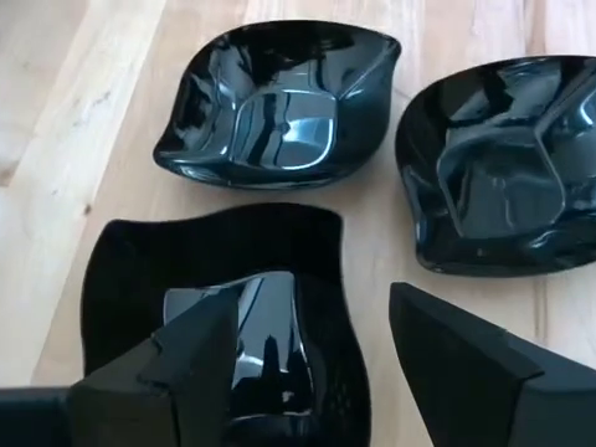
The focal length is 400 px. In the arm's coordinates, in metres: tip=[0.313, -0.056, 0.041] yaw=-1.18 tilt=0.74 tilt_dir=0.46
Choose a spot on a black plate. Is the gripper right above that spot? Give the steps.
Black plate: pixel (530, 162)
Going straight down, the gripper lands at: (308, 315)
Error right in the picture ≈ 0.079 m
Error up in the picture ≈ 0.050 m
Picture right, in the arm's axes = (cos(yaw), sin(yaw)) = (cos(-1.18), sin(-1.18)) = (0.381, -0.925)
Picture up, in the arm's axes = (-sin(yaw), cos(yaw)) = (0.925, 0.381)
Move = error right × picture right + error up × picture up = 0.079 × (0.381, -0.925) + 0.050 × (0.925, 0.381) = (0.076, -0.054) m
New position = tip + move = (0.313, -0.056) + (0.076, -0.054) = (0.389, -0.110) m
Distance to move = √(0.076² + (-0.054)²) = 0.093 m
Lined up (within 0.02 m)? 0.093 ≥ 0.02, so no
